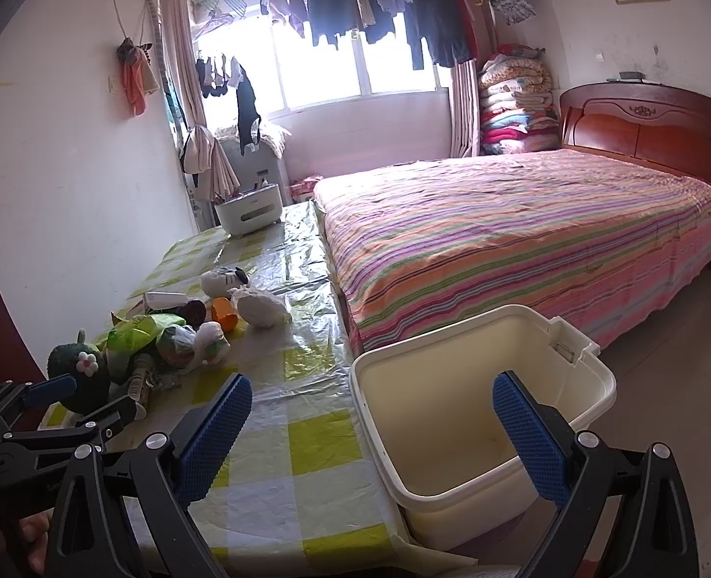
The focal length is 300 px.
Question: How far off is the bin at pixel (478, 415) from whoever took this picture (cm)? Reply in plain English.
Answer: The camera is separated from the bin at pixel (478, 415) by 33.7 centimetres.

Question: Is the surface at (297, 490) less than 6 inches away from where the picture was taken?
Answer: no

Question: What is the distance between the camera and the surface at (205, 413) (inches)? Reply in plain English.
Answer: The distance from the camera to the surface at (205, 413) is 3.2 inches.

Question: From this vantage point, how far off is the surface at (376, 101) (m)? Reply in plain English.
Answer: From where the picture was taken, the surface at (376, 101) is about 2.527 metres away.

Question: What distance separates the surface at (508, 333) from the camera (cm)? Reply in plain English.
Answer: The surface at (508, 333) has a depth from the camera of 31.3 centimetres.

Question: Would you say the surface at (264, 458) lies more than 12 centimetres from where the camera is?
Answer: yes

